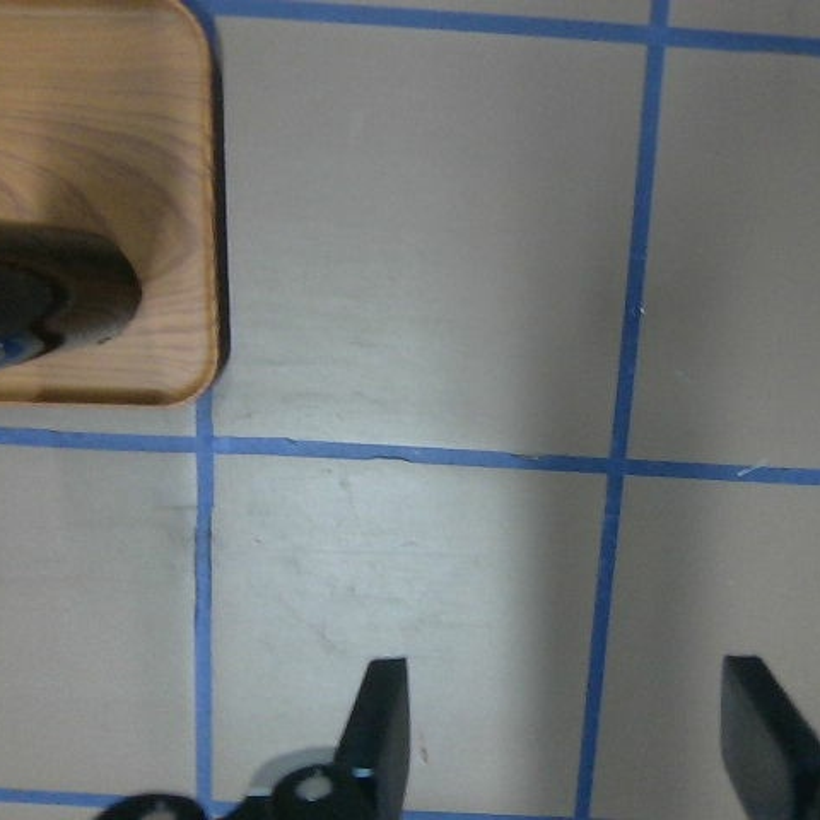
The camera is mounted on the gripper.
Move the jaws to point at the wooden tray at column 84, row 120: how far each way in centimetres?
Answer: 23.8 centimeters to the left / 18.7 centimeters up
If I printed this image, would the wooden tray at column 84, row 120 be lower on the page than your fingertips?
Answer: no
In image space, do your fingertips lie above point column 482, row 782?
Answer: yes
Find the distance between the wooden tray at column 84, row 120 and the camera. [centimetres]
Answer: 42.6 centimeters
